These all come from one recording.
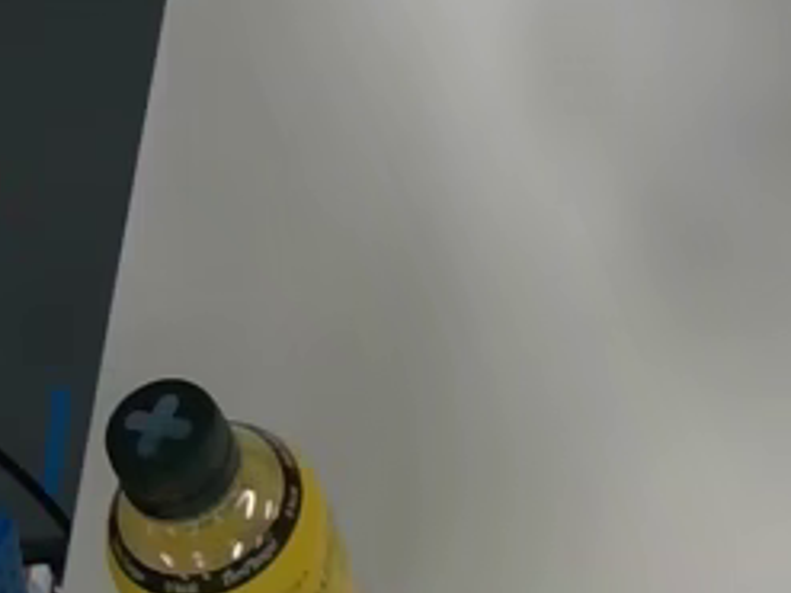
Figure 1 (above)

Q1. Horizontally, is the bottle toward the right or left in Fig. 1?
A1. Left

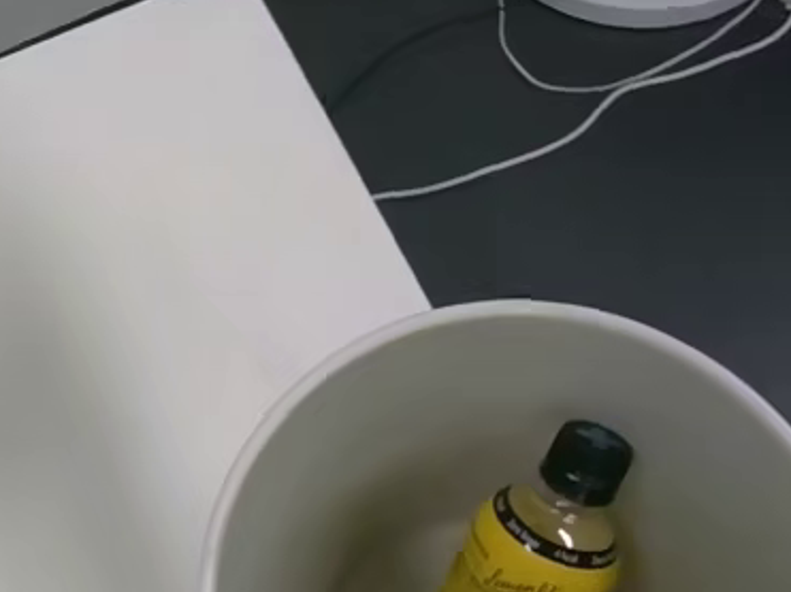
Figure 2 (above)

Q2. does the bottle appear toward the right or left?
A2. Right

